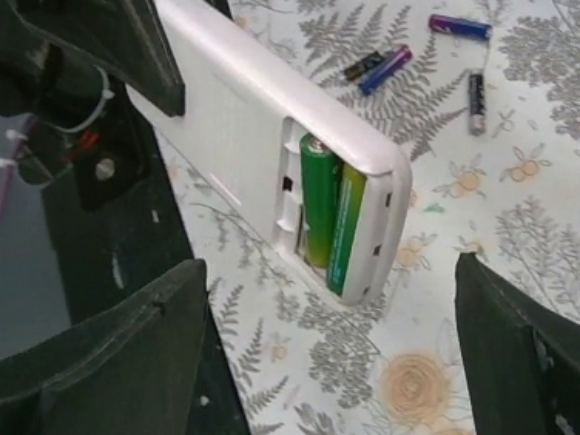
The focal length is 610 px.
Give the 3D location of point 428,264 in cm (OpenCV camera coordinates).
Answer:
(8.4, 2.8, 36.2)

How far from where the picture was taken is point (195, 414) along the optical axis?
41.7cm

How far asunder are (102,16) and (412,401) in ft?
0.849

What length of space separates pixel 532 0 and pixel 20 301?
46.4cm

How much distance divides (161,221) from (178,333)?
366mm

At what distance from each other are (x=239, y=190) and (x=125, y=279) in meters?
0.319

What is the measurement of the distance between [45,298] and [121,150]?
136 mm

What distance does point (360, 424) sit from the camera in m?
0.356

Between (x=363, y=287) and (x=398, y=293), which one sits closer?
(x=363, y=287)

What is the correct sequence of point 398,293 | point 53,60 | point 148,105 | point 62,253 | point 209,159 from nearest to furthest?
point 209,159 → point 148,105 → point 398,293 → point 53,60 → point 62,253

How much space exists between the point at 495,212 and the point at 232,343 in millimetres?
193

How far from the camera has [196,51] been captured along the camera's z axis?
17.7 centimetres

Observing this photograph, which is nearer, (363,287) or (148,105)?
(363,287)

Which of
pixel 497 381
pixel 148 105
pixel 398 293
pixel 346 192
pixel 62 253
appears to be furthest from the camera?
pixel 62 253

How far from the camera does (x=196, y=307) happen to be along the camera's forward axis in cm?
14.0

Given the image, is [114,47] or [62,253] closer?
[114,47]

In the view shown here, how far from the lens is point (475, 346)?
12.5 cm

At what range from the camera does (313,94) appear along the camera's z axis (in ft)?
0.497

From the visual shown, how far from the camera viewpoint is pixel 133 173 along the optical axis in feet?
1.649

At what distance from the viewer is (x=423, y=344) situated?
1.151 feet

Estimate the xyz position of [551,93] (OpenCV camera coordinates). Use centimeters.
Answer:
(15.8, -7.5, 35.3)

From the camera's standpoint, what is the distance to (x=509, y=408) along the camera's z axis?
101 mm

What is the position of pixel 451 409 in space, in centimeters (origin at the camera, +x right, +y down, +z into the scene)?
(8.9, 10.6, 33.3)
